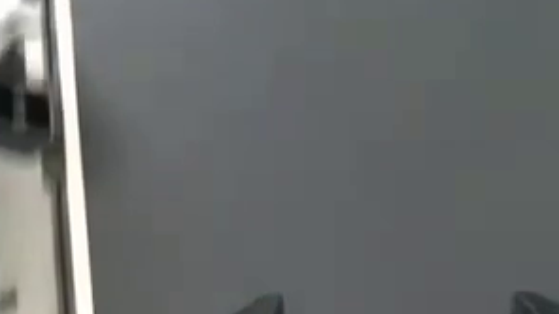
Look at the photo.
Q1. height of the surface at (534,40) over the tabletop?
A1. About 0 millimeters.

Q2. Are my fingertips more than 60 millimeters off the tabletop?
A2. Yes.

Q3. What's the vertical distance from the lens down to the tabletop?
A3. About 216 millimeters.

